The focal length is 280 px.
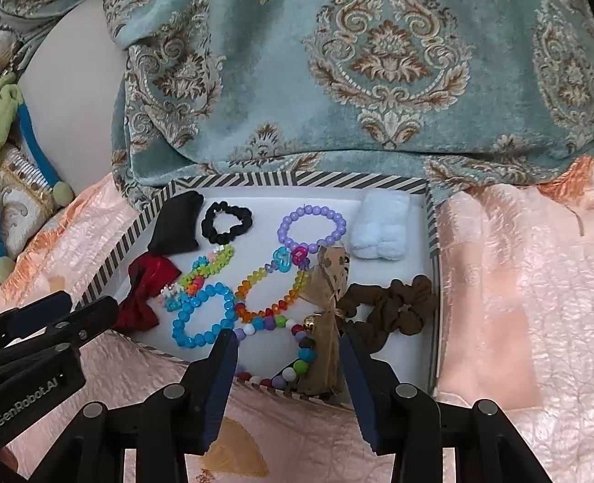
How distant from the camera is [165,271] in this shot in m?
0.269

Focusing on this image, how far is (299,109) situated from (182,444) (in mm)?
370

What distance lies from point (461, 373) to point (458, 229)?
138 mm

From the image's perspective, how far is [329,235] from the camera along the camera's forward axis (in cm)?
27.3

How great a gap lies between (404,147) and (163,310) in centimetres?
33.7

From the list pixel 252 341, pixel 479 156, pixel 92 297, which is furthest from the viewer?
pixel 479 156

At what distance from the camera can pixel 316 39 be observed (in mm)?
300

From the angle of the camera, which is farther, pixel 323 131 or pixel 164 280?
pixel 323 131

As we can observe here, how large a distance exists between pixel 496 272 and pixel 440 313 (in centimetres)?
10.2

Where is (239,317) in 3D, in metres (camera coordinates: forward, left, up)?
(0.231, 0.048, -0.064)

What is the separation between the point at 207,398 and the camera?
0.070 meters

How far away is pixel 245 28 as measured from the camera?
298 mm

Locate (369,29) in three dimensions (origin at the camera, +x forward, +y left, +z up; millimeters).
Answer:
(280, -95, 274)

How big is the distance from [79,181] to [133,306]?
61.5cm

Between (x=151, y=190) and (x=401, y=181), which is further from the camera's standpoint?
(x=151, y=190)

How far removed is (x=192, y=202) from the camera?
337mm

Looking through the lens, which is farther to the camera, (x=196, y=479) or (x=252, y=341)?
(x=252, y=341)

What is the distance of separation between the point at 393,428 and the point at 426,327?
138mm

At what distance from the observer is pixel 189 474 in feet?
0.447

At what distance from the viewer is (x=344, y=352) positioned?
0.346 ft

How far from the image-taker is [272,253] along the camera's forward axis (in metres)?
0.280

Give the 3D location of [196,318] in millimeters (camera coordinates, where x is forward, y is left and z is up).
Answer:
(238, 91, -68)

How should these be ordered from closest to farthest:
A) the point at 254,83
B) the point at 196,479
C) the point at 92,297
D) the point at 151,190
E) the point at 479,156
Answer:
the point at 196,479 → the point at 92,297 → the point at 479,156 → the point at 254,83 → the point at 151,190
